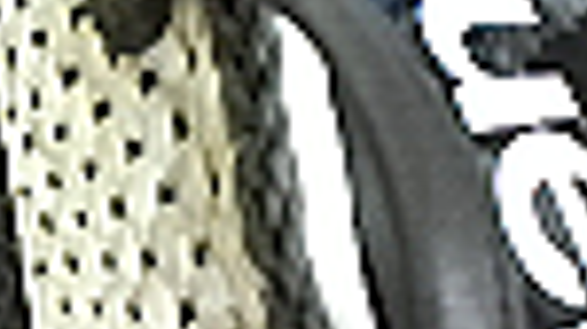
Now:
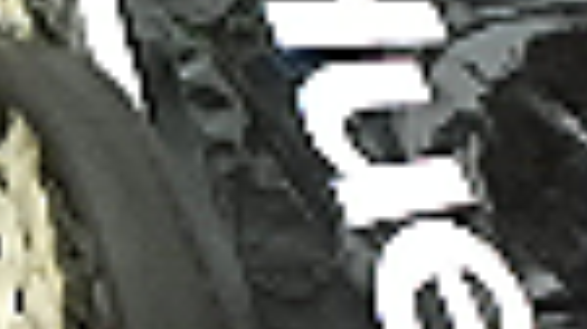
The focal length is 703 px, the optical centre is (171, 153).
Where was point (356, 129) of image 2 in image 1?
[473, 43]
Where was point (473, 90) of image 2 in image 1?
[574, 13]
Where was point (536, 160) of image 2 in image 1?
out of view
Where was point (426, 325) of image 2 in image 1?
[542, 220]
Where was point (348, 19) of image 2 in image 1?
out of view
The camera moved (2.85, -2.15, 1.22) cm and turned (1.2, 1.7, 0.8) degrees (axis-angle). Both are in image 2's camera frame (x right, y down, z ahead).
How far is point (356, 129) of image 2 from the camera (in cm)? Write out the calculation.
Match in image 1: (473, 43)
Lens distortion: small
With the camera's turn undone = (473, 43) rotated by (-1.2, -1.7, -0.8) degrees = (446, 55)
Parallax in x = 446 − 356 = 90 px
Pixels from centre = 446 − 171 = 275 px
Depth = (focal length × move right − pixels from centre × move ahead) / parallax = (703 × 2.85 − 275 × 1.22) / 90 = (2003.55 − 335.5) / 90 = 1668.05 / 90 = 18.5 cm
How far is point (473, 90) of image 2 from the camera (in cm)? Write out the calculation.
Match in image 1: (574, 13)
Lens distortion: small
With the camera's turn undone = (574, 13) rotated by (-1.2, -1.7, -0.8) degrees = (543, 25)
Parallax in x = 543 − 473 = 70 px
Pixels from centre = 543 − 171 = 372 px
Depth = (focal length × move right − pixels from centre × move ahead) / parallax = (703 × 2.85 − 372 × 1.22) / 70 = (2003.55 − 453.84) / 70 = 1549.71 / 70 = 22.1 cm
